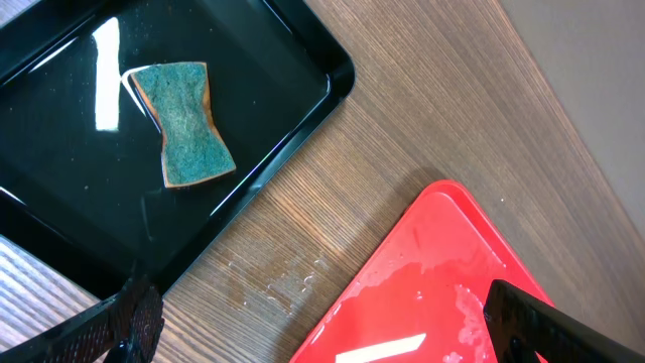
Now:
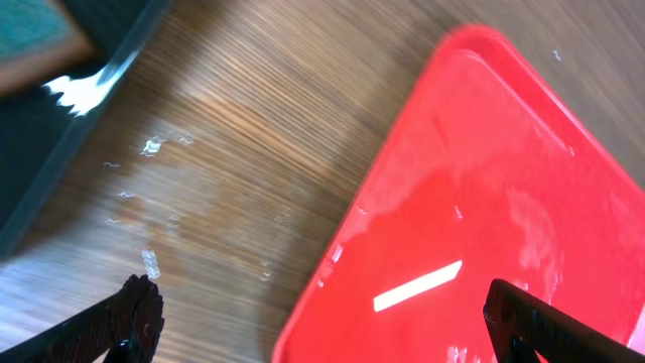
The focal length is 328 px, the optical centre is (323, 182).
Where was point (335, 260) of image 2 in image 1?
[334, 313]
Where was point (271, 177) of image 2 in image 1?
[307, 252]
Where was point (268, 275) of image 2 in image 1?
[291, 314]
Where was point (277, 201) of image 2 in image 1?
[308, 267]
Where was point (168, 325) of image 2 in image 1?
[226, 333]
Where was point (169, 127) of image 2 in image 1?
[259, 215]
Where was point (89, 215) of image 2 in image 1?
[202, 257]
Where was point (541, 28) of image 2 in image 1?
[494, 181]
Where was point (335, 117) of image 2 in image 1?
[352, 221]
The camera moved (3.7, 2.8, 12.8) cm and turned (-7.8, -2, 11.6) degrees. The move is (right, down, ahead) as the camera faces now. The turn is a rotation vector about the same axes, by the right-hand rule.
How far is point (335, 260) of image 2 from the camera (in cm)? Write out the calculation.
In image 1: (334, 313)
Lens distortion: small
With the camera's turn undone = (334, 313) rotated by (7.8, 2, -11.6) degrees = (365, 258)
Shift in x = 365 − 335 = 30 px
Pixels from centre = 365 − 323 = 42 px
Depth = (focal length × move right − pixels from centre × move ahead) ÷ shift = (328 × 3.7 − 42 × 12.8) ÷ 30 = (1213.6 − 537.6) ÷ 30 = 676 ÷ 30 = 22.5 cm
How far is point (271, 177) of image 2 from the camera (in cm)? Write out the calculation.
In image 1: (307, 252)
Lens distortion: small
With the camera's turn undone = (307, 252) rotated by (7.8, 2, -11.6) degrees = (328, 207)
Shift in x = 328 − 271 = 57 px
Pixels from centre = 328 − 323 = 5 px
Depth = (focal length × move right − pixels from centre × move ahead) ÷ shift = (328 × 3.7 − 5 × 12.8) ÷ 57 = (1213.6 − 64) ÷ 57 = 1149.6 ÷ 57 = 20.2 cm
